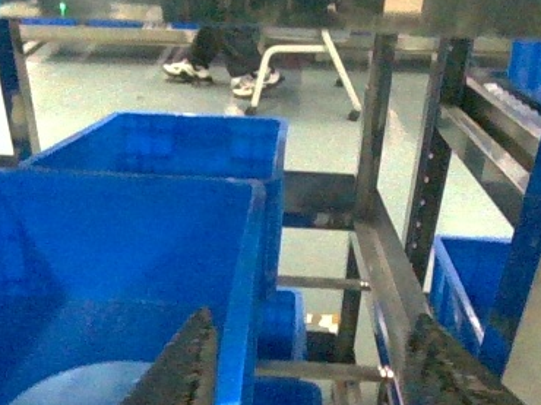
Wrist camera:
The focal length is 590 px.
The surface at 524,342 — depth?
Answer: Depth: 0.310 metres.
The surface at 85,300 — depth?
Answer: I'd estimate 0.709 metres.
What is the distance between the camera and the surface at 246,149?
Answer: It's about 1.118 metres away.
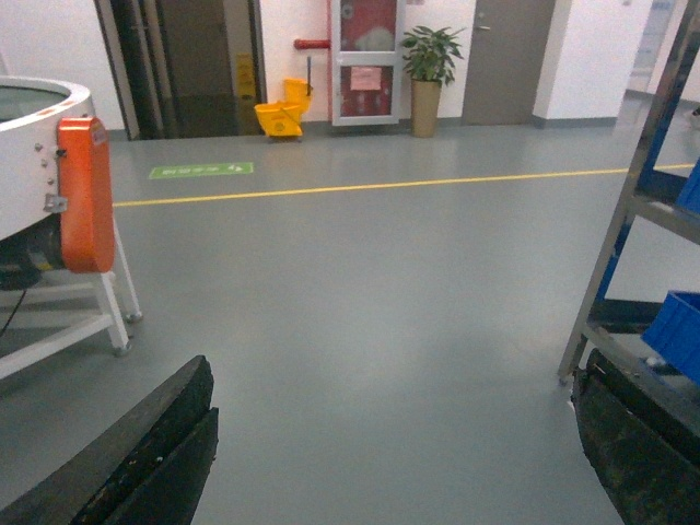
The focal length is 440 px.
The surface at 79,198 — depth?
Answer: Depth: 1.185 metres.
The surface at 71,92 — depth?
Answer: I'd estimate 1.508 metres.
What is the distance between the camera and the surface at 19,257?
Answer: It's about 1.185 metres away.
